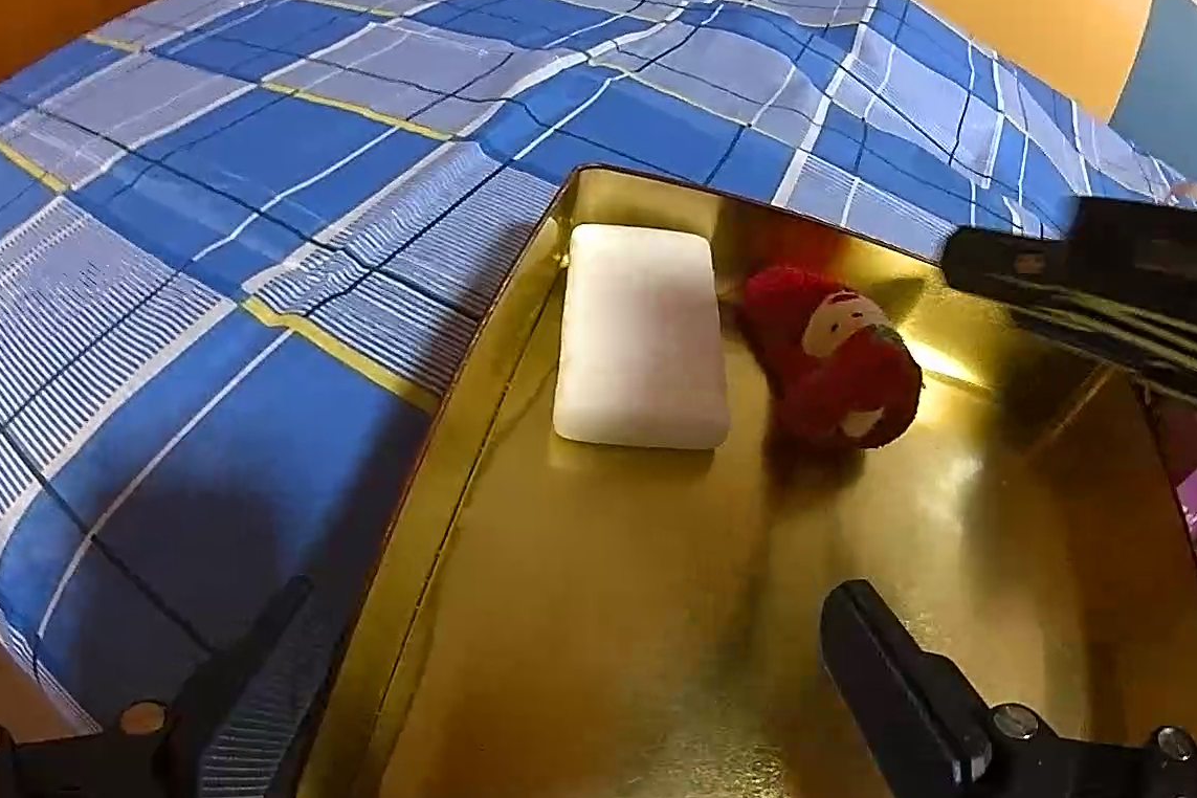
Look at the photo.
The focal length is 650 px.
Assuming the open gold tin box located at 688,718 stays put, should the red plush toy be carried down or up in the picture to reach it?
down
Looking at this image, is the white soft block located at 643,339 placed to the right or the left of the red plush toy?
left
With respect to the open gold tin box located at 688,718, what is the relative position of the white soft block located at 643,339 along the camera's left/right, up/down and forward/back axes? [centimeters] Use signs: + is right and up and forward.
-0.8, 11.0, 6.0
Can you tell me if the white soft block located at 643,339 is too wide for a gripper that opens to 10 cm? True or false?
false
